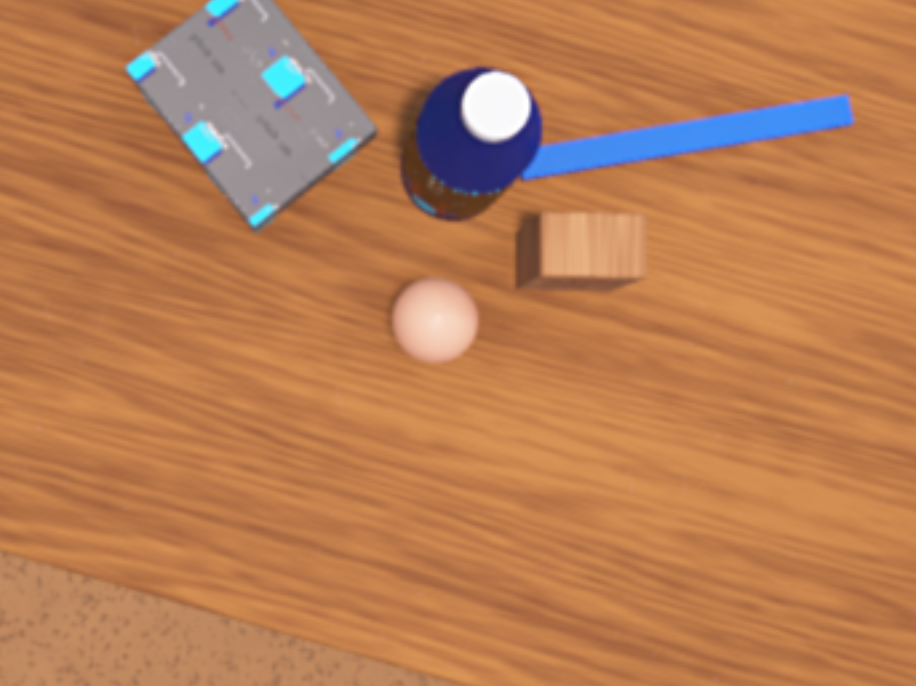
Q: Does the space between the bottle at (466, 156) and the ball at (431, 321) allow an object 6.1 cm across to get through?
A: nope
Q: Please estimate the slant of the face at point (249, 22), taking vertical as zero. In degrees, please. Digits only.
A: 90
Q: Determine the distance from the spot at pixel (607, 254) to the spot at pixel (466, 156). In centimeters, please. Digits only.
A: 11.2
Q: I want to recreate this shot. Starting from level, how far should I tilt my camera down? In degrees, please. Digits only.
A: 83
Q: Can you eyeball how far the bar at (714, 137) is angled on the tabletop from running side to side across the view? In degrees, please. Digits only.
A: 10
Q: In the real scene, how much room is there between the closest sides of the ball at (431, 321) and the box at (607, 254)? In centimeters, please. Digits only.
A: 2.9
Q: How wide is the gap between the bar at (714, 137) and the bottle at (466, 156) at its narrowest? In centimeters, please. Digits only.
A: 0.7
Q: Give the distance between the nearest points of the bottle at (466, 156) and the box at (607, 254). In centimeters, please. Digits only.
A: 2.1
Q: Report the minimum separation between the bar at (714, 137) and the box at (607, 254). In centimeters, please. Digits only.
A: 3.0
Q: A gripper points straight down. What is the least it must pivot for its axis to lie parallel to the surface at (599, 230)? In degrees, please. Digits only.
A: 90
